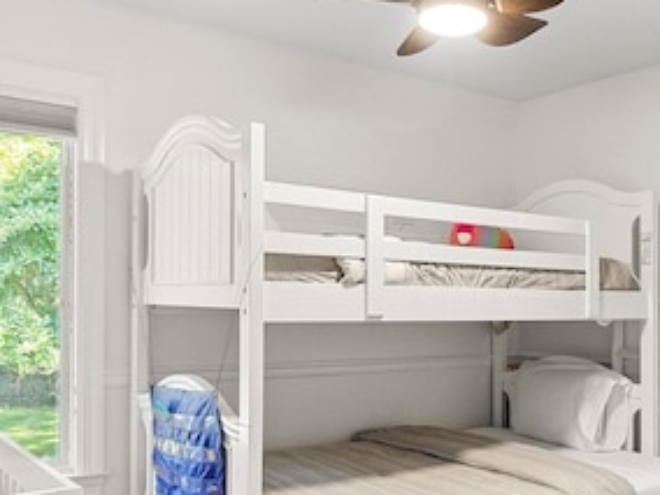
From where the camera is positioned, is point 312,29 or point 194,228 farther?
point 312,29

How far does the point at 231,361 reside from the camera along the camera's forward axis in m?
3.49

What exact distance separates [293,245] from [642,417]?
77.0 inches

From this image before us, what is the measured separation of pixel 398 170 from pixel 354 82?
0.49 meters

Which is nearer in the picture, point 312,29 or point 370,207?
point 370,207

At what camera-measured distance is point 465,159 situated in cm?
430

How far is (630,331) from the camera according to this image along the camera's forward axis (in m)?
3.67

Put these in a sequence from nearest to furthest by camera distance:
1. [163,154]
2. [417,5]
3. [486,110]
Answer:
1. [417,5]
2. [163,154]
3. [486,110]

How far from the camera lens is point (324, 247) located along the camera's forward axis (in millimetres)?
2612

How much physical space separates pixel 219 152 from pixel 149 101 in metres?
1.00

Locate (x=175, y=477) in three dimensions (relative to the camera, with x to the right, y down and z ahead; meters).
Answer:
(-0.52, 0.80, 2.72)

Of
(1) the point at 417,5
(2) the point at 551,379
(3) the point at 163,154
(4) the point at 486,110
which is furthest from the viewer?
(4) the point at 486,110

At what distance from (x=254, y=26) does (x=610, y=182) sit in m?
1.88

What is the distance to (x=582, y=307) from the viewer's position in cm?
328

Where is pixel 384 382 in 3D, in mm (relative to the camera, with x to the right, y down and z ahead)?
(285, 693, 3916)

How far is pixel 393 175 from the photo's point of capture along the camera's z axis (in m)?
4.06

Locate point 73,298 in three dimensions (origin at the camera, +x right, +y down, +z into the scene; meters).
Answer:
(-1.01, 0.22, 3.30)

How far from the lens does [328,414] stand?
373 centimetres

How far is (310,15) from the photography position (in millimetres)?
3320

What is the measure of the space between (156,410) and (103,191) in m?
0.94

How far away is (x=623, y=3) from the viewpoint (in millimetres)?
2941

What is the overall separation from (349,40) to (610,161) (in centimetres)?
145

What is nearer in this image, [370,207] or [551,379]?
[370,207]
